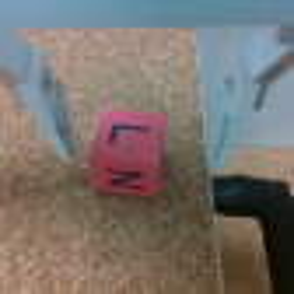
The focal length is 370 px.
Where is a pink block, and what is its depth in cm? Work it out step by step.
Pixel: (127, 152)
Edge pixels: (127, 110), (127, 190)
Size in the image = 190 - 110 = 80 px
Actual size ≈ 4.3 cm
Distance = focal length × actual size / size in the image = 370 × 4.3 / 80 = 19.9 cm
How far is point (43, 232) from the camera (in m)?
0.195
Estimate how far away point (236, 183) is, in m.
0.286
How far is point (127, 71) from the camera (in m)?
0.273
